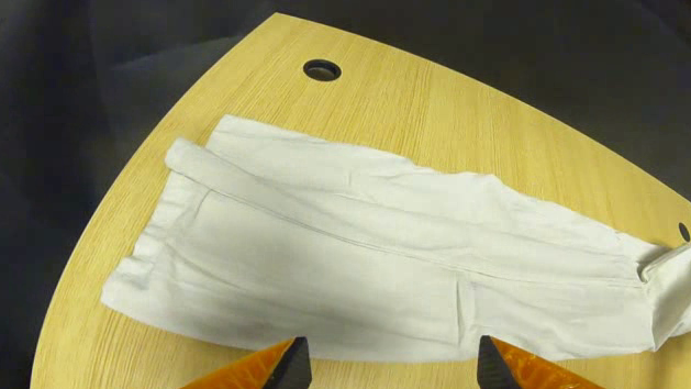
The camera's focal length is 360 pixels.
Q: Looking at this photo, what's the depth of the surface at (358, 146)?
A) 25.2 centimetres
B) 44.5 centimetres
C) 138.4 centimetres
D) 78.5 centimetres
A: B
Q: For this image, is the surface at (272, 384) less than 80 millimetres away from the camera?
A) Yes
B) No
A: B
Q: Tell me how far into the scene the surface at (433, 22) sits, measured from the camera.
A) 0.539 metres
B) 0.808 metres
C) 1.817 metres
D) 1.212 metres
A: A
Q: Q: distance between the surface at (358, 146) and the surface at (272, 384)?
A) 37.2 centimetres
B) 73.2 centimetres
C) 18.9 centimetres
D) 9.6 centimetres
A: A
